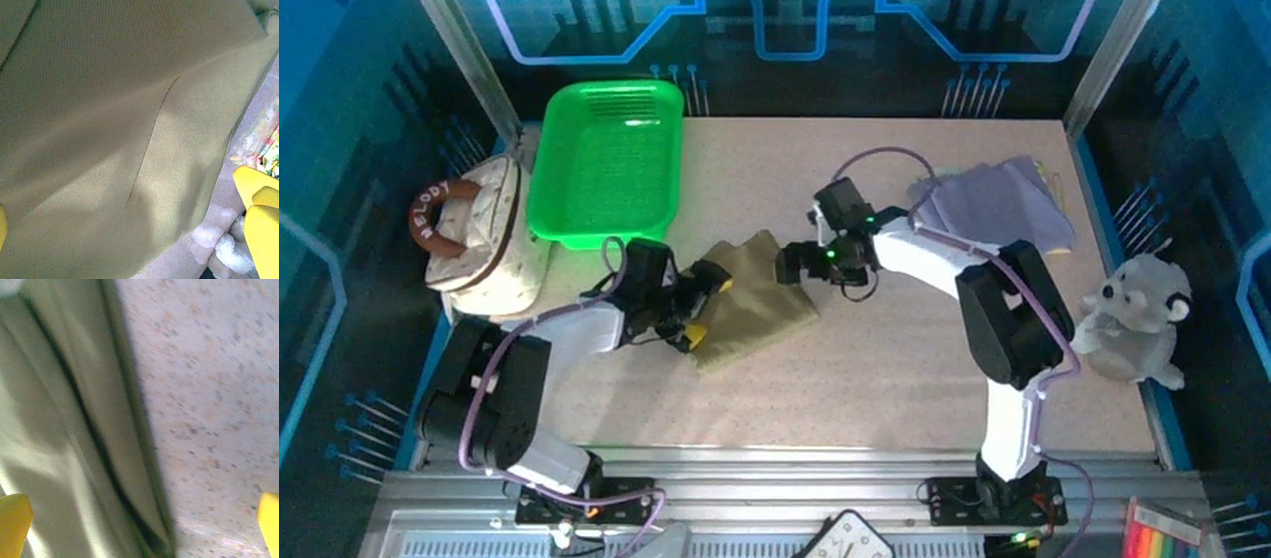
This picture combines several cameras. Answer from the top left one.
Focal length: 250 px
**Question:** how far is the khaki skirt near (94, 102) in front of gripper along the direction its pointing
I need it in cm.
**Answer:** 1.2 cm.

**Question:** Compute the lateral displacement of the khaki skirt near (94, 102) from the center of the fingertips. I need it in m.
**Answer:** Estimate: 0.010 m to the left.

